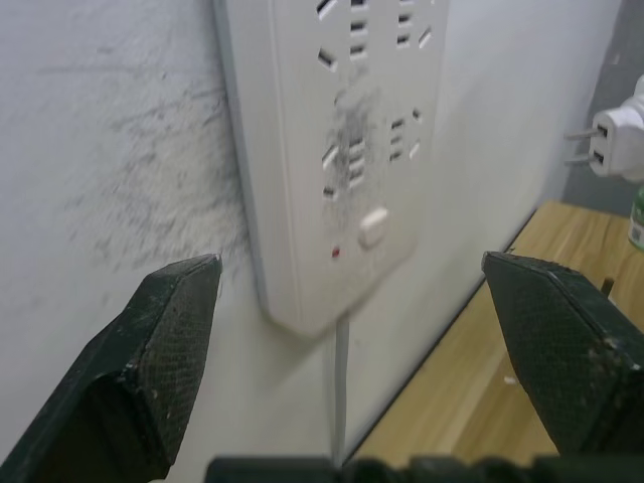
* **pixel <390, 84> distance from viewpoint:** 14 cm
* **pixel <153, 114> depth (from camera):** 11 cm
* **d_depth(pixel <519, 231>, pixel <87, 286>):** 41 cm
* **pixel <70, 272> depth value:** 11 cm
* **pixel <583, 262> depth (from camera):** 44 cm
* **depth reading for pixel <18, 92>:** 8 cm
